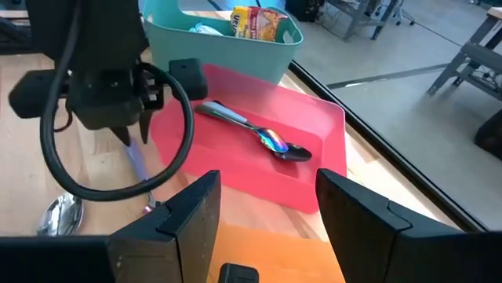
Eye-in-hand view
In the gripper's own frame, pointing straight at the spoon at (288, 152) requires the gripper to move down.
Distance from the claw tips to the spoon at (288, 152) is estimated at 28.5cm.
